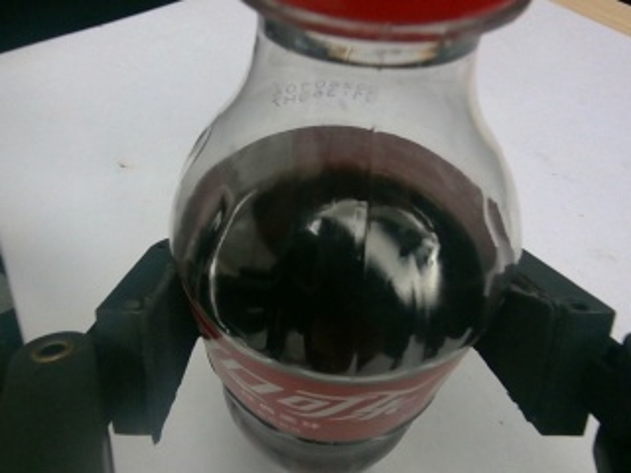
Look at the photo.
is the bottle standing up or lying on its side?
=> standing upright
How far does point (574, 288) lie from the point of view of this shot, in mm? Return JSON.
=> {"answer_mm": 84}
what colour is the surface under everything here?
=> mostly white
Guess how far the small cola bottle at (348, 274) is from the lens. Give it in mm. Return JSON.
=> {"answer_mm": 69}
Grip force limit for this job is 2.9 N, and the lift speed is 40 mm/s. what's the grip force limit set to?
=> The grip force limit is 2.9 N.
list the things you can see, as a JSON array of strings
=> ["bottle of dark liquid with a red cap and red label", "two dark gripper fingers", "white surface"]
